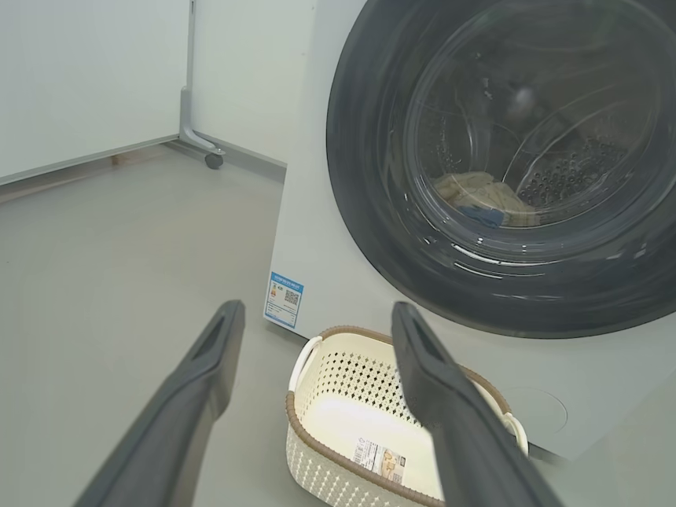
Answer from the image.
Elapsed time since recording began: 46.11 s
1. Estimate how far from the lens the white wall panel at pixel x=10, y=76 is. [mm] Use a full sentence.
The z-distance from the camera to the white wall panel at pixel x=10, y=76 is 800 millimetres.
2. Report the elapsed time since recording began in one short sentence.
The elapsed time is 46.11 s.
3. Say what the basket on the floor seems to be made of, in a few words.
Cream-coloured perforated plastic
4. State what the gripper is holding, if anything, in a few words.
Nothing, it's empty
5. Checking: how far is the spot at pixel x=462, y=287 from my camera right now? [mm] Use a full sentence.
In camera coordinates, the spot at pixel x=462, y=287 has a depth of 507 millimetres.
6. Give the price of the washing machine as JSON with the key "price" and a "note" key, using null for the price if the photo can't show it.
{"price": null, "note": "The photo doesn't show what the machine cost, so I can't tell."}
